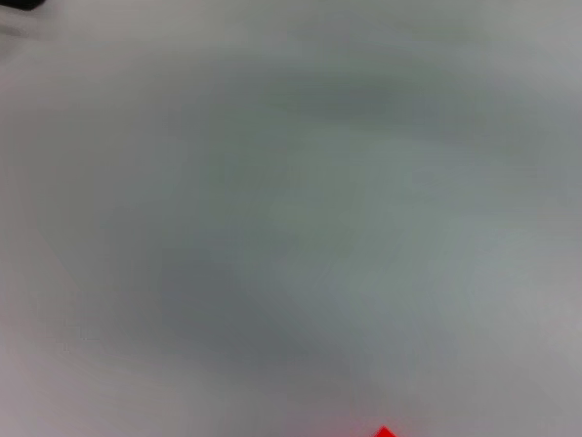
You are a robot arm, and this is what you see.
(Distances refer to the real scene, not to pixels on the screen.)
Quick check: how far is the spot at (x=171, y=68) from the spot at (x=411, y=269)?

~15.4 centimetres.

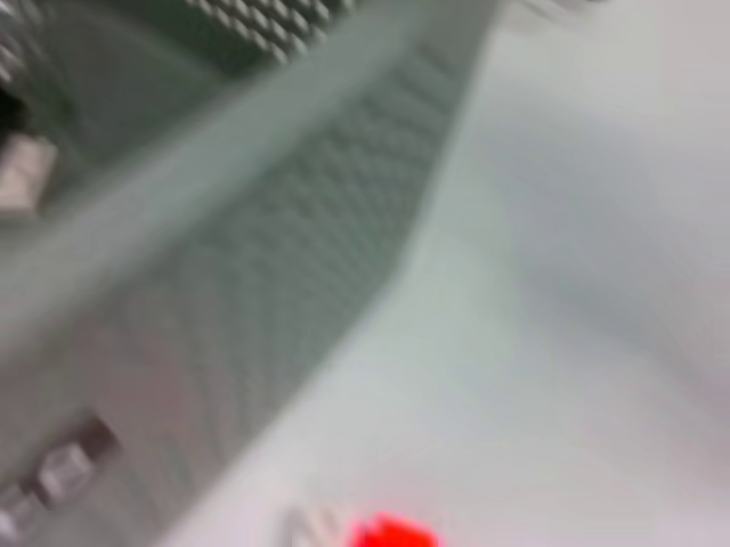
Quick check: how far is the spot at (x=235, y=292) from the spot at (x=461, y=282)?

~14.5 centimetres.

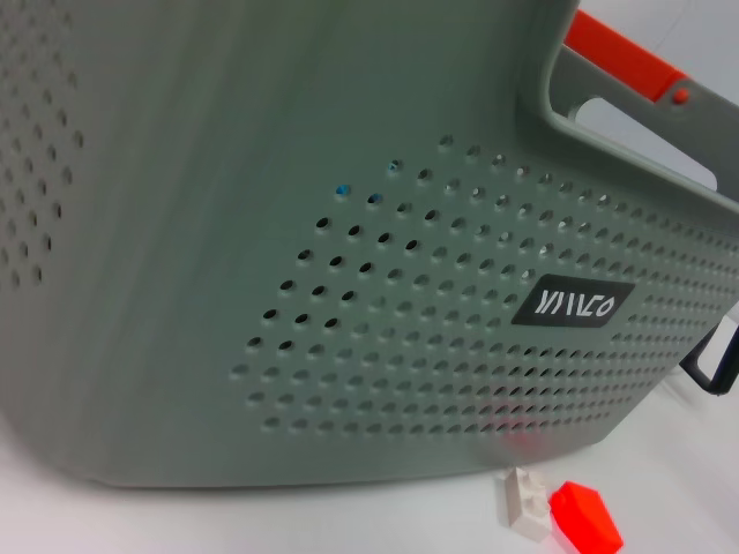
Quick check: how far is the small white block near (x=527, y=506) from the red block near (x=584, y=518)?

~3.0 centimetres.

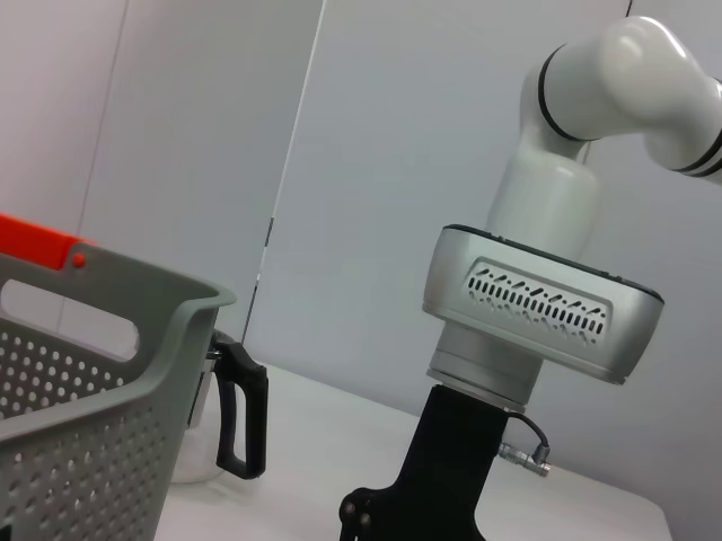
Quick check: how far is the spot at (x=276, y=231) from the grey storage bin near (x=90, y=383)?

~58.7 centimetres.

